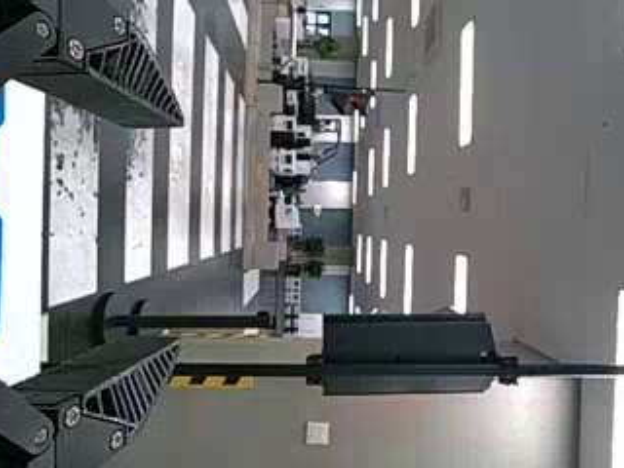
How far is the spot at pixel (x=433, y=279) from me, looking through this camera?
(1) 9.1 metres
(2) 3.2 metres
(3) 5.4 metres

3

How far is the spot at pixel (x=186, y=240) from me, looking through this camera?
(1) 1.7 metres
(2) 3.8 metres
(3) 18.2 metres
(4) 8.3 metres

2

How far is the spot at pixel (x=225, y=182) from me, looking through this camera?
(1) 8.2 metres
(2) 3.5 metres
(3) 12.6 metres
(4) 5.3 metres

4

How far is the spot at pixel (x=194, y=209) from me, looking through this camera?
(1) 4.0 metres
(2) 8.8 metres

1

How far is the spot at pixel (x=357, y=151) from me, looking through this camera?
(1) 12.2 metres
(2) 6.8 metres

1

